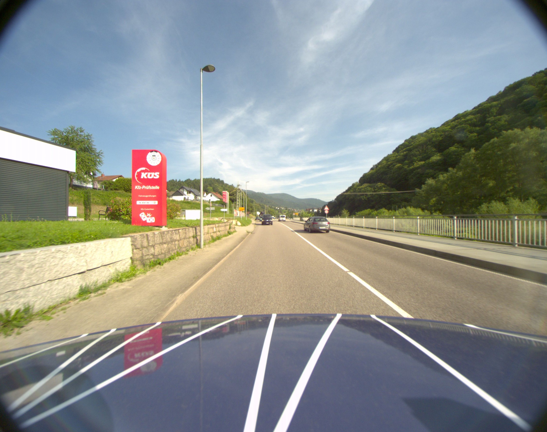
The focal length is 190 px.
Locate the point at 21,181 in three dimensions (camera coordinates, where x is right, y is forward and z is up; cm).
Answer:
(-930, 705, 134)

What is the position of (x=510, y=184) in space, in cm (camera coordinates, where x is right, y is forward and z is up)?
(6736, 5494, 949)

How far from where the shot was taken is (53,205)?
7890 millimetres

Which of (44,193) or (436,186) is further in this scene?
(436,186)

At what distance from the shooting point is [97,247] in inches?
175

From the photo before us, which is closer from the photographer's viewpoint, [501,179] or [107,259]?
[107,259]

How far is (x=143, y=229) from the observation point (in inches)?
295

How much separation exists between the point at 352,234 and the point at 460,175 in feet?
264

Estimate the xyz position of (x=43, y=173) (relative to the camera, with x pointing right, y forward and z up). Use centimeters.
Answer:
(-916, 761, 175)

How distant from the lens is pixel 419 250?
7691 millimetres

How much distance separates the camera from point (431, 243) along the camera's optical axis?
9.29m

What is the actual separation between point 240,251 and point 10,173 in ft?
28.4

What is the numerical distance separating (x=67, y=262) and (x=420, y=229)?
48.3ft

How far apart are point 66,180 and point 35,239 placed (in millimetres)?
6265

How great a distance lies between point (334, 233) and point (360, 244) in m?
4.83

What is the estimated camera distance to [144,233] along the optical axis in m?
6.41

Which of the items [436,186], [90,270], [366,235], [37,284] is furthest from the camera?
[436,186]

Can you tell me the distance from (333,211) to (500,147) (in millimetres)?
63154

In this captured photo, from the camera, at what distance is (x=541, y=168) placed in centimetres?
4679

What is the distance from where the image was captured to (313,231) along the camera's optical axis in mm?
15905

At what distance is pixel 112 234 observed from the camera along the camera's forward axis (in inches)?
216

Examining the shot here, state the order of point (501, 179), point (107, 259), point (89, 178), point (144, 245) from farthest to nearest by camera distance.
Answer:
point (501, 179), point (89, 178), point (144, 245), point (107, 259)

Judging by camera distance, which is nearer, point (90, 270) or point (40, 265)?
point (40, 265)
